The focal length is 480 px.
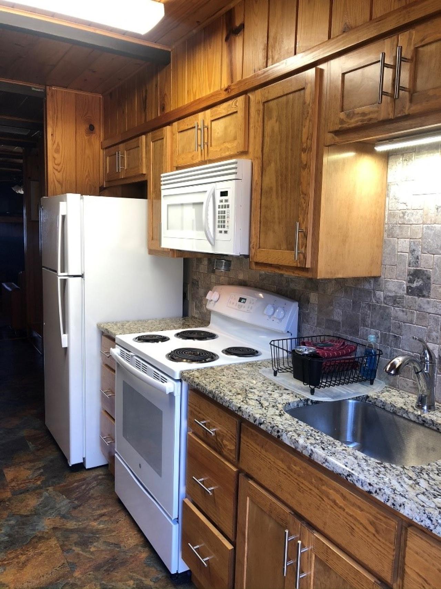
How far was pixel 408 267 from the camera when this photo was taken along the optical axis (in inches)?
69.0

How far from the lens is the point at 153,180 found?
2.89 m

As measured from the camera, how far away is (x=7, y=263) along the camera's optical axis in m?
9.60

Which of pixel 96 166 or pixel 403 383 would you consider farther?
pixel 96 166

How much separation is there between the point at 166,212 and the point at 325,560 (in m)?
1.86

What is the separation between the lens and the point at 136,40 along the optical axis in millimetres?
2621

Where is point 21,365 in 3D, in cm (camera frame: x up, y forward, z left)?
(-75, 514, 212)

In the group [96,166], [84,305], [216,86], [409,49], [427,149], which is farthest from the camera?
[96,166]

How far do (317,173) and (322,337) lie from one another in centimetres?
76

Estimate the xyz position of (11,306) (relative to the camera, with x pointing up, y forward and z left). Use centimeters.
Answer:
(-17, 673, 292)

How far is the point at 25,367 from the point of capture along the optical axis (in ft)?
16.6

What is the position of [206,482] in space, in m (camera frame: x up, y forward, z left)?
(-0.71, 1.82, 0.05)

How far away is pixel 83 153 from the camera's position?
3.60m

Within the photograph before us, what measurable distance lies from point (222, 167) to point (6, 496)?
2092 millimetres

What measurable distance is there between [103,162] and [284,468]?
114 inches

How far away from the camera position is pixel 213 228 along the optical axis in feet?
7.15

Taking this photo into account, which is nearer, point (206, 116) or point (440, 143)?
point (440, 143)

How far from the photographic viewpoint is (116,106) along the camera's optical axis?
3428 millimetres

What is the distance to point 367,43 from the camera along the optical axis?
151 cm

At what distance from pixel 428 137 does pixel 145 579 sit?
6.65ft

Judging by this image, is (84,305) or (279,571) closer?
(279,571)

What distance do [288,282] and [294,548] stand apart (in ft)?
4.11

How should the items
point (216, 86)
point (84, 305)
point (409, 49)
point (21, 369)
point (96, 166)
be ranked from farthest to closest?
1. point (21, 369)
2. point (96, 166)
3. point (84, 305)
4. point (216, 86)
5. point (409, 49)
